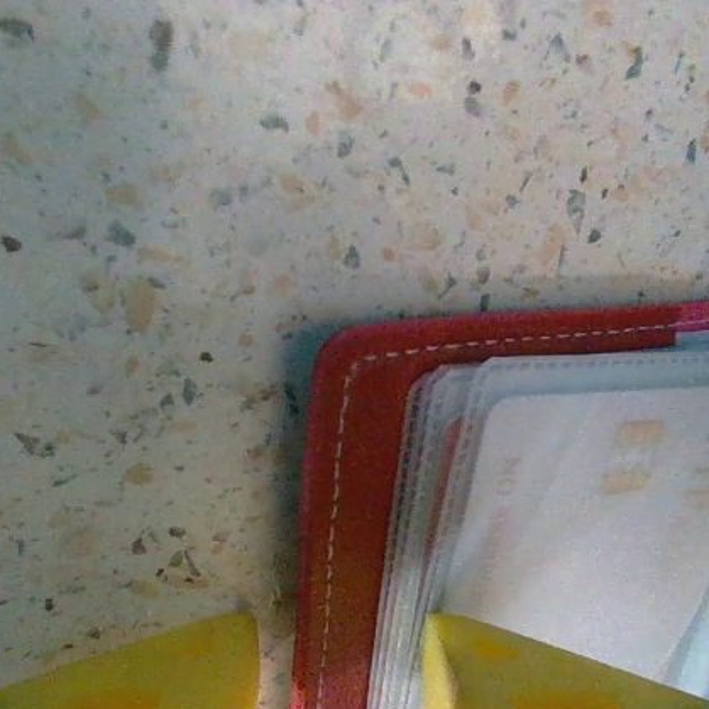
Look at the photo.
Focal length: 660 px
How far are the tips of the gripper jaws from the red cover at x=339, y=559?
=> 1.3 centimeters
